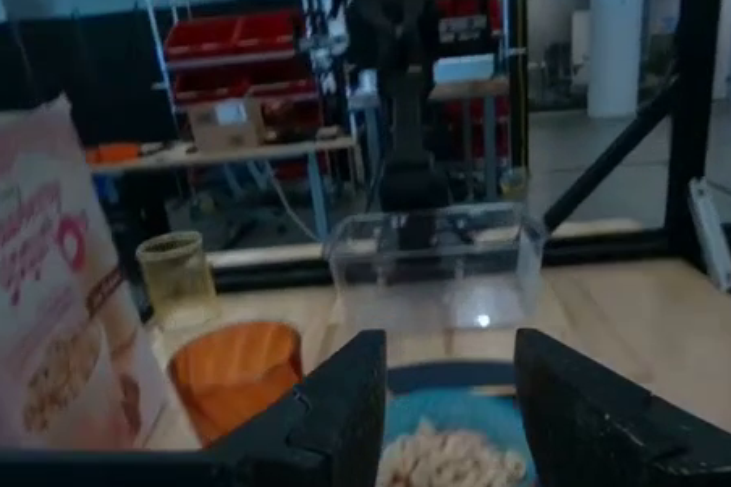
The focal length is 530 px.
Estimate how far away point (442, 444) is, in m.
0.345
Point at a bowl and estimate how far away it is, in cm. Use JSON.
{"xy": [461, 411], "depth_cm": 38.1}
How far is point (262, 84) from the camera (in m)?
3.700
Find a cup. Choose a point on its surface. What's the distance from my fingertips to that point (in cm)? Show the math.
Where the fingertips would meet: pixel (461, 357), depth ≈ 11.0 cm
Cup: pixel (170, 254), depth ≈ 64.6 cm
Ahead = object depth - fingertip depth = 64.6 - 11.0 = 53.6 cm
Right of the fingertips ≈ -30.9 cm
Down from the fingertips ≈ -3.2 cm
Total distance = √(ahead² + right² + down²) = √(53.6² + (-30.9)² + (-3.2)²) = 62.0 cm
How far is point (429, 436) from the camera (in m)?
0.366
